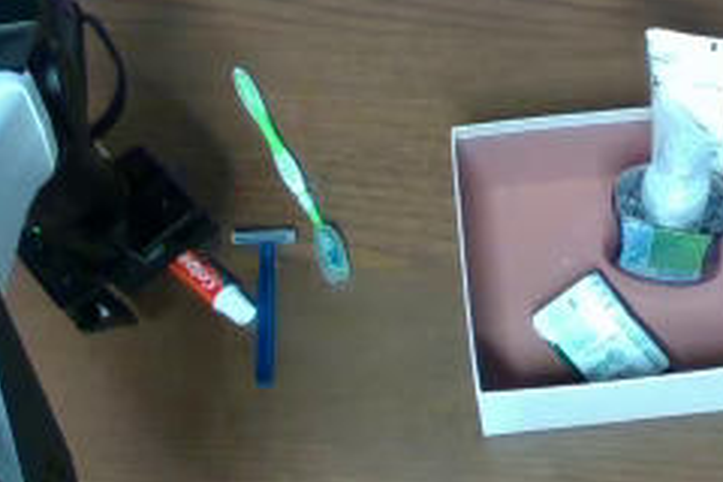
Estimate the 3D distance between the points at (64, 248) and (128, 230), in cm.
3.8
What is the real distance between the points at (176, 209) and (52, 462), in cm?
31.4
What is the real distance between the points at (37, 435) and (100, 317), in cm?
32.6
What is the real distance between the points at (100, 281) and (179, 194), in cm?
7.1
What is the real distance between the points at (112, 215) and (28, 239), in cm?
8.3
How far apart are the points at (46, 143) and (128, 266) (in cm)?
17.9
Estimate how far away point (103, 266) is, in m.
0.83
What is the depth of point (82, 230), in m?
0.79
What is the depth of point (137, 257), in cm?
83.1
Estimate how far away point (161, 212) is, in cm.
83.8
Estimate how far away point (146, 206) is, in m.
0.84
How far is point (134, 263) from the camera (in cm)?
83.4
